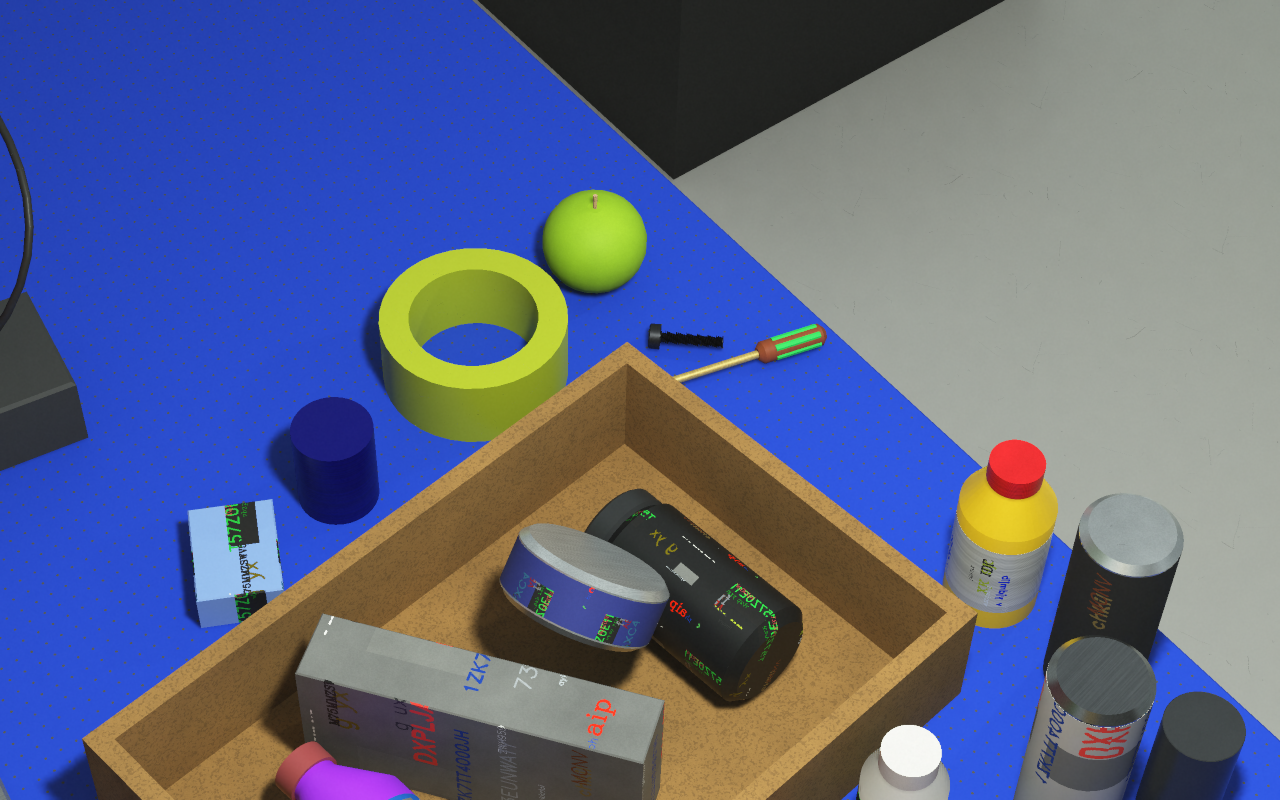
So how far away from us is the bottle at pixel (1002, 535) in this picture in metres? Answer: 1.33
Of the screwdriver at pixel (768, 350) and the surface at (347, 690), which has the smaller depth? Answer: surface at (347, 690)
Which one is deeper in the image, the surface at (957, 295) or the cylinder at pixel (335, 460)? Answer: surface at (957, 295)
Work out which of the surface at (1137, 347) and the surface at (300, 191) is closer to the camera. Answer: surface at (300, 191)
Which is further off, the surface at (702, 371) or the surface at (1178, 782)? Answer: surface at (702, 371)
Depth to the surface at (152, 782), please. (Unit: metres) Answer: 1.23
